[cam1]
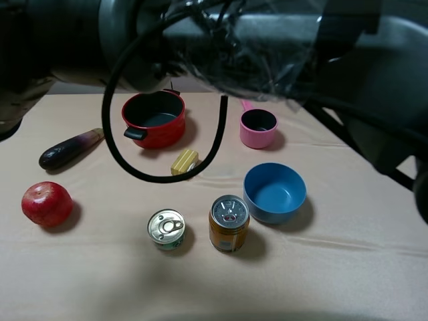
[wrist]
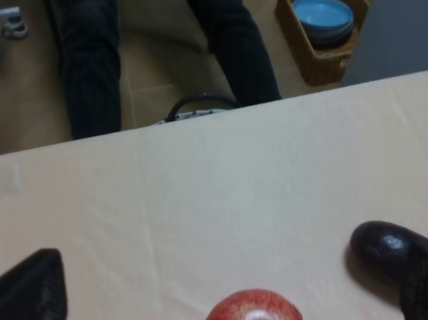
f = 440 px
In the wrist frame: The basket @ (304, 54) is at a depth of 128.6 cm.
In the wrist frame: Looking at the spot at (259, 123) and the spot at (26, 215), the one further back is the spot at (259, 123).
